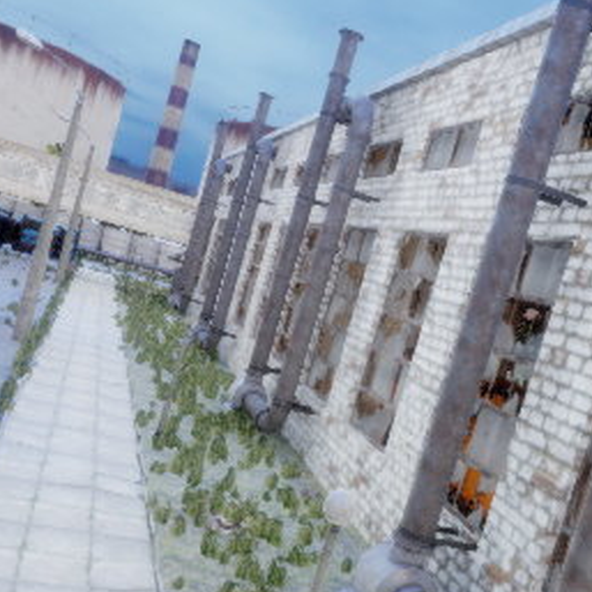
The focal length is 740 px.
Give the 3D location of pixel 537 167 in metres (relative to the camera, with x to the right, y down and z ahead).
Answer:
(3.77, -1.96, 11.28)

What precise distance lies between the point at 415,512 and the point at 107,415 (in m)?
11.1

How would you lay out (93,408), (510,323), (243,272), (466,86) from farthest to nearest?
(510,323)
(243,272)
(93,408)
(466,86)

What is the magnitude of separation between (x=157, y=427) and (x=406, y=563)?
8.92 m

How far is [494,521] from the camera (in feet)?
37.6

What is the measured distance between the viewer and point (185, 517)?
1437cm

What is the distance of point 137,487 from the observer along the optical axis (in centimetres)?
1532

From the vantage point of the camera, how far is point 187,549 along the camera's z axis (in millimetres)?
12893

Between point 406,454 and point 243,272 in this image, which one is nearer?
point 406,454

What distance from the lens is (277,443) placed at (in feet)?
73.0

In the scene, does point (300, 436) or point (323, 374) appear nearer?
point (300, 436)

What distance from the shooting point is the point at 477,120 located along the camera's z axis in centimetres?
1616

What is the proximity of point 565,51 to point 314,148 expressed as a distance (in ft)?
44.7

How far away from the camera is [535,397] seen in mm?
11323

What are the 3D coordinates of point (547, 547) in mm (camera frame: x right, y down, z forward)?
(3622, 3619, 10120)

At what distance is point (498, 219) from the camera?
37.5 ft

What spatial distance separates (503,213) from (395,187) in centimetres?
854

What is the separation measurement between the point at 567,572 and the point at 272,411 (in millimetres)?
13513

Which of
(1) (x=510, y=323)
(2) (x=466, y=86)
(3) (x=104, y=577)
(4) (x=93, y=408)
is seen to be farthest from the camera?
(1) (x=510, y=323)

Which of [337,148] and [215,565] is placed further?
[337,148]

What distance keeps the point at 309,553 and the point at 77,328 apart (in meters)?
22.3

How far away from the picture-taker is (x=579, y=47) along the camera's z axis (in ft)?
36.9

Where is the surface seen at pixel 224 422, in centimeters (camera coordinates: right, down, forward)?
(-204, 382, 2185)
